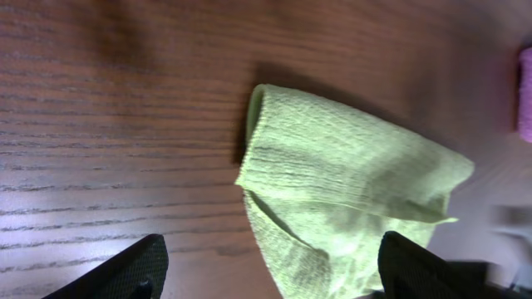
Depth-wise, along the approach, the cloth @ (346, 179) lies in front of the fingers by 13.3 centimeters.
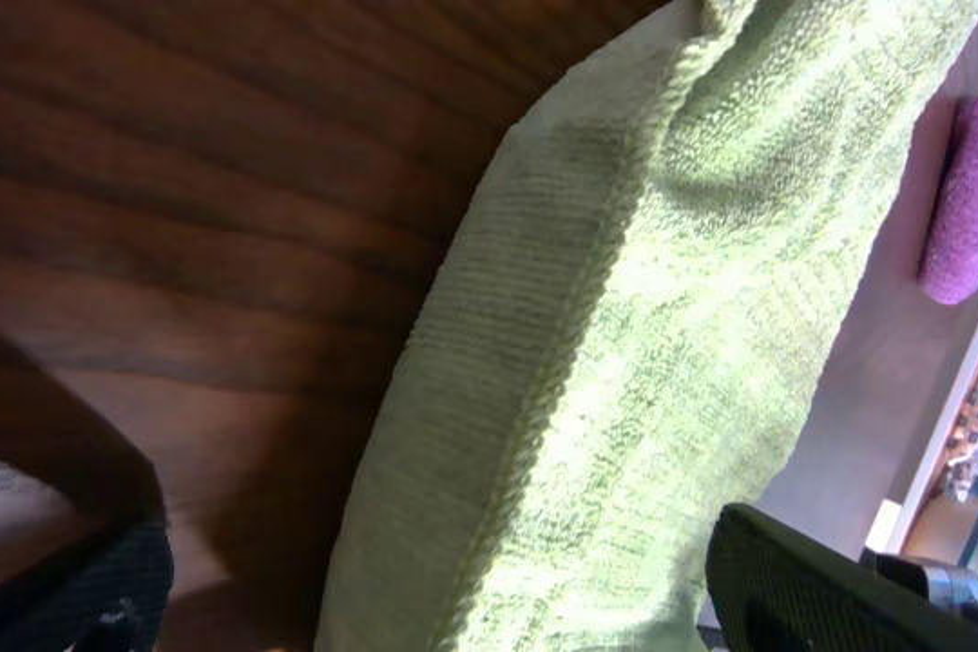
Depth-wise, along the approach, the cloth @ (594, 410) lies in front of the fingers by 7.8 centimeters.
